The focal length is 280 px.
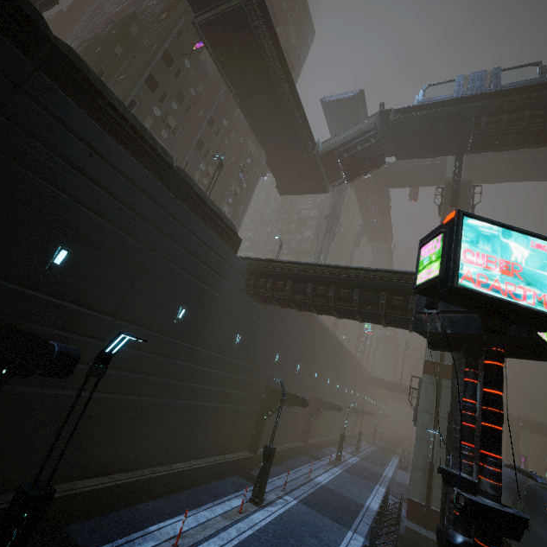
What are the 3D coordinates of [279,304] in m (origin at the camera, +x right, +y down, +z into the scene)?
(0.41, 2.10, 18.63)

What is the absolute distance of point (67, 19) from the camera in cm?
4992

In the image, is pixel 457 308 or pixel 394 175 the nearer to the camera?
pixel 457 308

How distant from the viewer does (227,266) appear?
1673cm

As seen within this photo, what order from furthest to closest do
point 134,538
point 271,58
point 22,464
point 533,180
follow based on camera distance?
1. point 533,180
2. point 271,58
3. point 22,464
4. point 134,538

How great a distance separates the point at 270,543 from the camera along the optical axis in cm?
1041

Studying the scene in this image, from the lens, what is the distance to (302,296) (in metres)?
16.3

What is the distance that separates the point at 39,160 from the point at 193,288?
791 centimetres

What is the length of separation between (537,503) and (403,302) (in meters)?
10.2

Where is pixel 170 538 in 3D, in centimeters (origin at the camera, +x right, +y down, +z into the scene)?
(-337, 870, 902)

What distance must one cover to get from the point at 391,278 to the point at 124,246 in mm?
12680

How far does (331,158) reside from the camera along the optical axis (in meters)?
27.7

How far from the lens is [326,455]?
2791cm

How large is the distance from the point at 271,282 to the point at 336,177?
18.0 meters

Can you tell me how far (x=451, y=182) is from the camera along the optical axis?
2612 centimetres

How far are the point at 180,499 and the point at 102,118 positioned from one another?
1543 centimetres

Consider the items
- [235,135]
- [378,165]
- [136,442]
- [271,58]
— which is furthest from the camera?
[235,135]

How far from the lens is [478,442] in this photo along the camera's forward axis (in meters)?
10.6

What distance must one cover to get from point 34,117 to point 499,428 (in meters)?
13.4

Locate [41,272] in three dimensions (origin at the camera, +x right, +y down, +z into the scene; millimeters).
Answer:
(-7522, -25, 8998)

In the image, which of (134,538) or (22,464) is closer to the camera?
(134,538)

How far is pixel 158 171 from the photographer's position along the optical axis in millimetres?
12557

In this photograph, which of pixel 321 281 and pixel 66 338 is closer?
pixel 66 338
